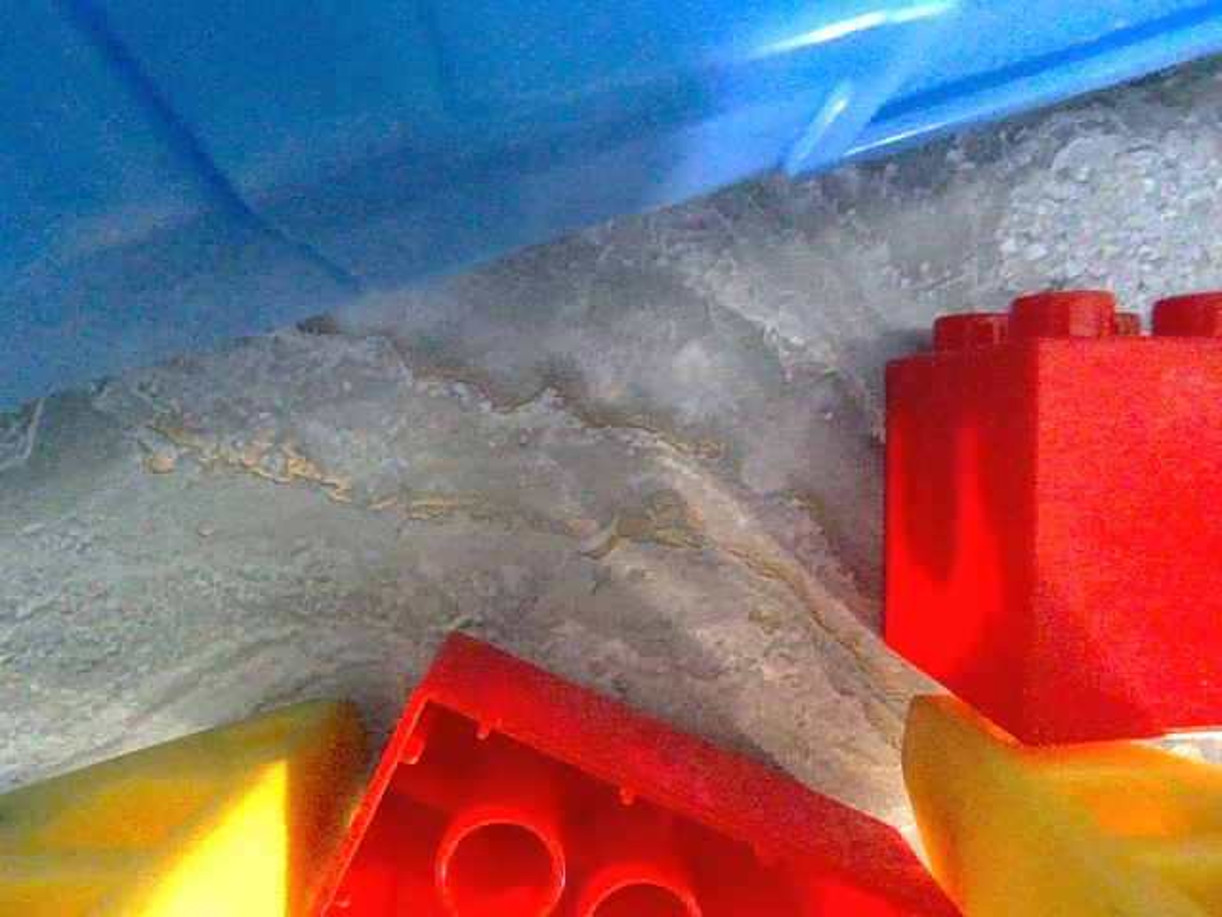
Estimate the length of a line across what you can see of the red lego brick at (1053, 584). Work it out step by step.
Actual size ≈ 4.3 cm
Edge pixels: (1053, 293), (1053, 742)
Size in pixels = 742 - 293 = 449 px
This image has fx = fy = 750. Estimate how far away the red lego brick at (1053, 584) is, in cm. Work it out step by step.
Distance = focal length × actual size / size in pixels = 750 × 4.3 / 449 = 7.2 cm
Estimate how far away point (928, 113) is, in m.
0.069
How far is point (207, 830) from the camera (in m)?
0.062
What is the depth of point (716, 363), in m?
0.096
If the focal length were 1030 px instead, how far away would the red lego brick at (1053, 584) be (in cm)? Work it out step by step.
Distance = focal length × actual size / size in pixels = 1030 × 4.3 / 449 = 9.9 cm
